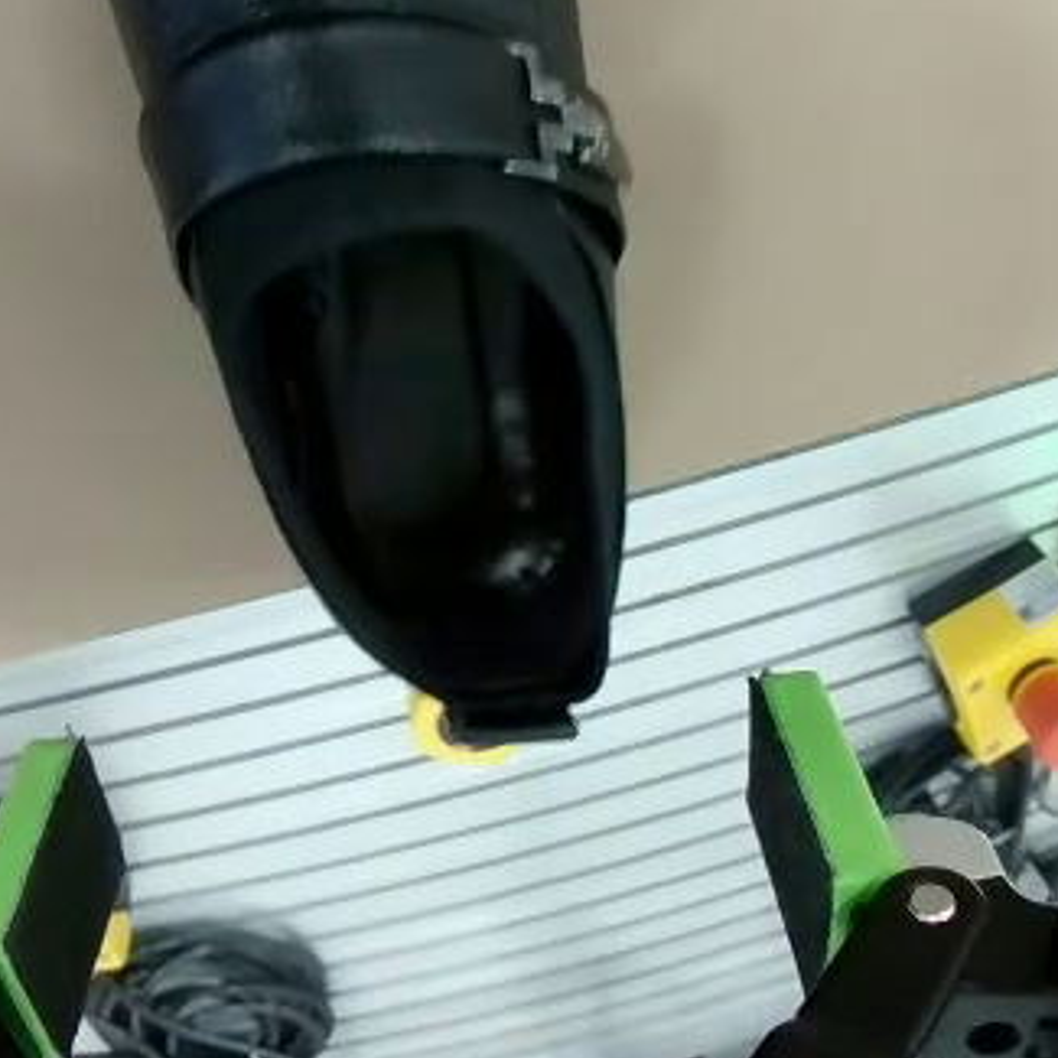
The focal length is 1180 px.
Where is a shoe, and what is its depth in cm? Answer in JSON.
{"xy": [372, 154], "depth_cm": 16.4}
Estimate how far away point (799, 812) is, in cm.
11.4
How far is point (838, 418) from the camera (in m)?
0.311
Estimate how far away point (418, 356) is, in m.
0.190
